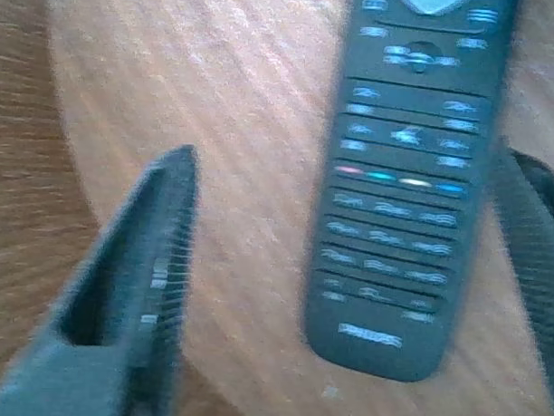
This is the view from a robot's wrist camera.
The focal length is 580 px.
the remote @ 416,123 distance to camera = 18 centimeters
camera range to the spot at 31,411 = 7 centimeters
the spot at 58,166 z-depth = 23 centimeters
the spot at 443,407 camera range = 20 centimeters
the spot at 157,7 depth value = 22 centimeters
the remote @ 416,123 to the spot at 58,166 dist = 14 centimeters
